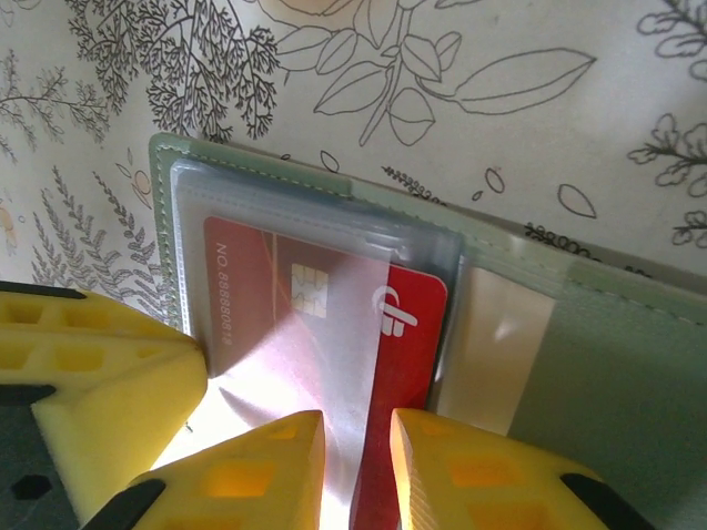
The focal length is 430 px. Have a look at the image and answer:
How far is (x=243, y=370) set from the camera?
0.378ft

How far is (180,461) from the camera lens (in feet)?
0.228

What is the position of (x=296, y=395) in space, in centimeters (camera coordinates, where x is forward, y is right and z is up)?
(10.7, -1.4, -3.2)

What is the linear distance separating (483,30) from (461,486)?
0.069 meters

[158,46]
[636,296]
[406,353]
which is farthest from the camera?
[158,46]

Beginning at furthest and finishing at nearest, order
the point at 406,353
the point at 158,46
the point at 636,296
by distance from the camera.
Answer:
1. the point at 158,46
2. the point at 406,353
3. the point at 636,296

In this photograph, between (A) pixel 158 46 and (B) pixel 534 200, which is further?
(A) pixel 158 46

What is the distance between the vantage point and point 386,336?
0.087 m

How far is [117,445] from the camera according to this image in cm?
8.9

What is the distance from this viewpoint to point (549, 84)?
6.4cm

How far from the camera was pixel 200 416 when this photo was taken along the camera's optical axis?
0.510 feet

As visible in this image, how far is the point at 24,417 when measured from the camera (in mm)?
76

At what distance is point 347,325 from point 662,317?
0.179 ft

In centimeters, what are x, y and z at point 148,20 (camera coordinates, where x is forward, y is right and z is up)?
(10.7, -5.1, 6.1)

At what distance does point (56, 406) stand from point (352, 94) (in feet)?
0.259

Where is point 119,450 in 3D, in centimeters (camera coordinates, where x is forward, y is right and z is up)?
(8.9, -4.9, -3.9)

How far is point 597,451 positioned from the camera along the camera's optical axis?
74 millimetres

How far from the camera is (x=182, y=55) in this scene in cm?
10.5

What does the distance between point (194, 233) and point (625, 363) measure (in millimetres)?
97

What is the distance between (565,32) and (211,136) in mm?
81

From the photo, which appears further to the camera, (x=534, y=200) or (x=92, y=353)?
(x=92, y=353)

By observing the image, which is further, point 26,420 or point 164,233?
point 164,233

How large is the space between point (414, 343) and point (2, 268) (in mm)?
252
